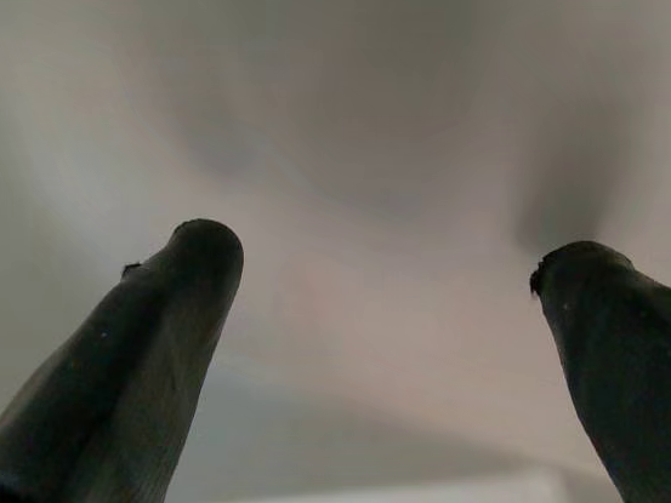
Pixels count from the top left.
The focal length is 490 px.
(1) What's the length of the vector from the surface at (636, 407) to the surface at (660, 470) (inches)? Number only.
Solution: 0.3
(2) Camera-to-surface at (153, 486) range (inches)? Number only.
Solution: 2.6
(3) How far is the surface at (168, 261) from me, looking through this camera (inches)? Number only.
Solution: 3.2
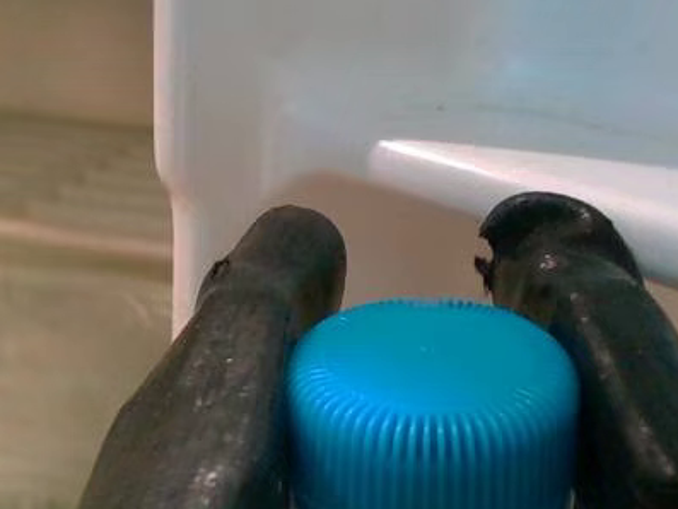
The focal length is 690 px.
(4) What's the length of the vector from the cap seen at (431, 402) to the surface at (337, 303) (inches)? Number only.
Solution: 1.3
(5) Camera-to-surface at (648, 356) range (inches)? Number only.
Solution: 2.6
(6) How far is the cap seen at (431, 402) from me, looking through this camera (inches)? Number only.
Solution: 2.4
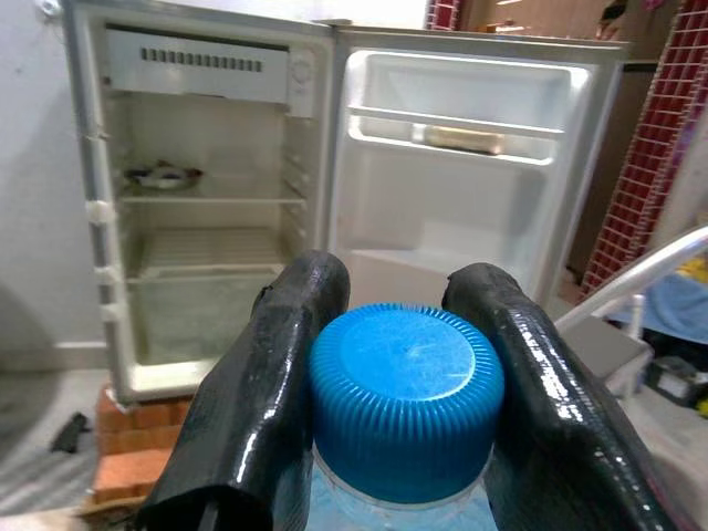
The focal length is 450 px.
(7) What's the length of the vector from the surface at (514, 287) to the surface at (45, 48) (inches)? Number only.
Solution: 50.8
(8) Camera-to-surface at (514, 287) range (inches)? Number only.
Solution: 3.2
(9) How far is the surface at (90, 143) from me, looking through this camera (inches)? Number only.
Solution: 29.2
